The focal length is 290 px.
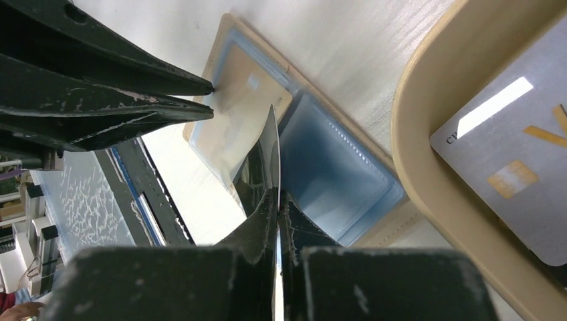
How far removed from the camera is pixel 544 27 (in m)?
0.086

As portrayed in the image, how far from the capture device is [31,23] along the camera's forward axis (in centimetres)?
11.6

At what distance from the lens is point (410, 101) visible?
8.8 centimetres

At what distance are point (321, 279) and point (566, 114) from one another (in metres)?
0.095

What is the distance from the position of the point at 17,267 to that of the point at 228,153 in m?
0.927

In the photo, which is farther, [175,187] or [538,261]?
[175,187]

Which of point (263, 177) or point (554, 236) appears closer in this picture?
point (554, 236)

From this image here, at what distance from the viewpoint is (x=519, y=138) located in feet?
0.293

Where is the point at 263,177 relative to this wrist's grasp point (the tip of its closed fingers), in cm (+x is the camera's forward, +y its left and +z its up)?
(0.9, 0.9, 0.8)

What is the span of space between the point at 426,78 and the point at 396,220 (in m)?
0.067

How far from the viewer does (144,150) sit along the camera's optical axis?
29.4 centimetres

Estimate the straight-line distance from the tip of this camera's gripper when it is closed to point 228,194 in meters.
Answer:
0.077

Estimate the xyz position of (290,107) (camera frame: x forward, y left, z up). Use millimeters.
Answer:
(157, -5, 29)

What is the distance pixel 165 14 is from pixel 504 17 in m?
0.225

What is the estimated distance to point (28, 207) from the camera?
685 millimetres

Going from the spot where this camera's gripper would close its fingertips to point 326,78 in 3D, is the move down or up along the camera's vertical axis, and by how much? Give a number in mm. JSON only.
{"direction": "up", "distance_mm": 59}

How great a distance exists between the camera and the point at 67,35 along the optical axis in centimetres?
12.4

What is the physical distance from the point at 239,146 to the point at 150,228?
189 mm

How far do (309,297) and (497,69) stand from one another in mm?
106

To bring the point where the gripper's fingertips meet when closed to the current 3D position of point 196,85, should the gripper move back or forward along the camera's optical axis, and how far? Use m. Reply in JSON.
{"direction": "forward", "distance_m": 0.026}

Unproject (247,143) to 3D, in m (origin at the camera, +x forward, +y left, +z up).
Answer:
(0.183, 0.022, 0.011)

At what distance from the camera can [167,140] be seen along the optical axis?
0.262 meters

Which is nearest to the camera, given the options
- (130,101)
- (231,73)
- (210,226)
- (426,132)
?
(426,132)

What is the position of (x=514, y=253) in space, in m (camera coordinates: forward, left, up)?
(0.093, -0.076, -0.030)

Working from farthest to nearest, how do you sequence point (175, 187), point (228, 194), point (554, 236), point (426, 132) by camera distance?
point (175, 187), point (228, 194), point (426, 132), point (554, 236)

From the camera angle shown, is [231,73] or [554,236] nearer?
[554,236]

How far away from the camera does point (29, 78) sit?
0.109 meters
